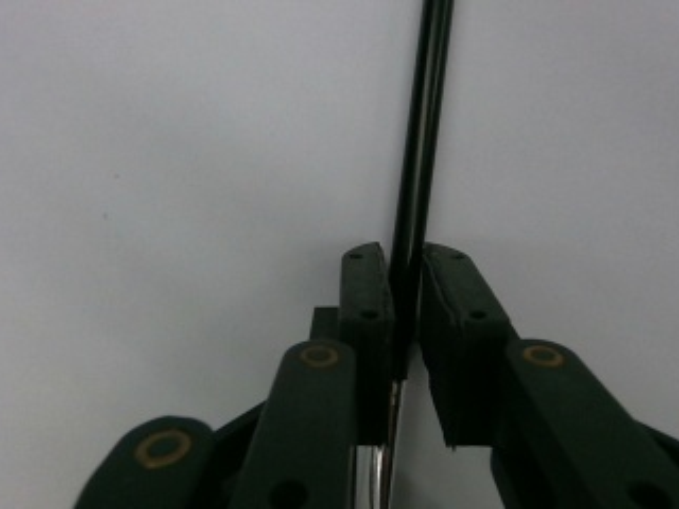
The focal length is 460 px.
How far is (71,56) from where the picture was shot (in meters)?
0.11

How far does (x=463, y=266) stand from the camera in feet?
0.27

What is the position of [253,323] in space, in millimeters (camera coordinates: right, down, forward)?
(-20, 16, 110)

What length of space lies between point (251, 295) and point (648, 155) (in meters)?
0.10

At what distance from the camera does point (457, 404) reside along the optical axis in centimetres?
7.1

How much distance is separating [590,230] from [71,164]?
0.12 m

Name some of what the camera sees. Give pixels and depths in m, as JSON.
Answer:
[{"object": "thin black brush", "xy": [427, 128], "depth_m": 0.105}]

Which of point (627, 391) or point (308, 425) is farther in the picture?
point (627, 391)

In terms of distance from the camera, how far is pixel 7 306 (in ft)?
0.38

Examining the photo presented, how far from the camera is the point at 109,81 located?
0.11 m

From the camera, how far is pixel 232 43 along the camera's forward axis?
0.11 metres

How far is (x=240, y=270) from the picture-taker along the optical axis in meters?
0.11

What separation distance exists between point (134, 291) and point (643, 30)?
13.6 cm

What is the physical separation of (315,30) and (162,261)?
6.6 cm

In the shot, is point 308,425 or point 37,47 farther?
point 37,47

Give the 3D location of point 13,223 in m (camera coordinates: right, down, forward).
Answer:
(-0.078, -0.007, 0.114)

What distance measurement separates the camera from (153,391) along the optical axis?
4.41 inches
